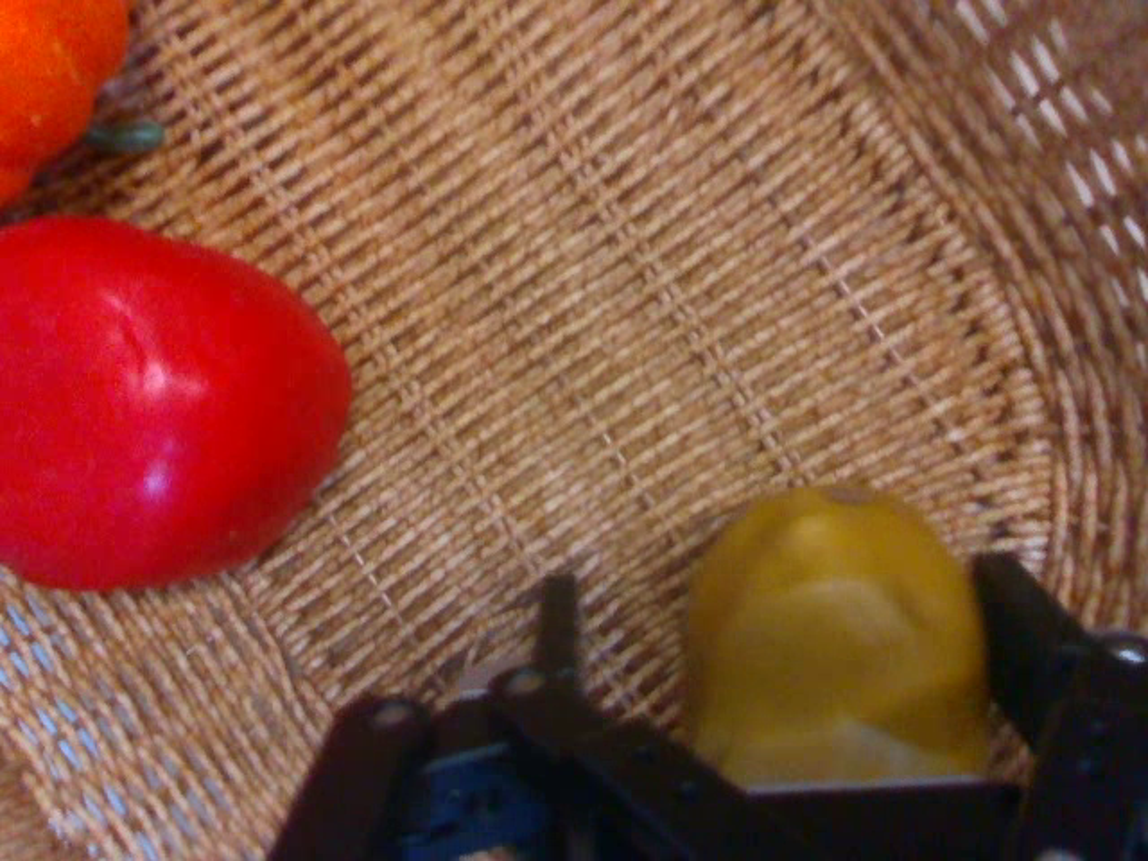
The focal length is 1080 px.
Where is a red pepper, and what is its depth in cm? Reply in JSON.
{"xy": [153, 404], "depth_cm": 18.2}
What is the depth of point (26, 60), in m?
0.185
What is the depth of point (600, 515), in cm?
22.5
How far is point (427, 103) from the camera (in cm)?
22.1
